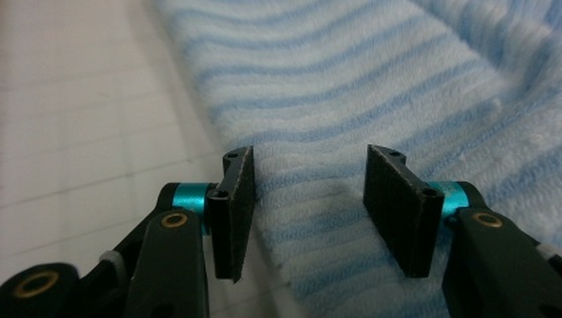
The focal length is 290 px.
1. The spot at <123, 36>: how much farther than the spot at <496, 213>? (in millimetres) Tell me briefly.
The spot at <123, 36> is farther by 90 mm.
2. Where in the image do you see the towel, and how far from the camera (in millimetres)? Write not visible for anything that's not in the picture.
<345, 80>, 155 mm
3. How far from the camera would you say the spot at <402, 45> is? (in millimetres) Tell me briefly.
It's roughly 166 mm from the lens.
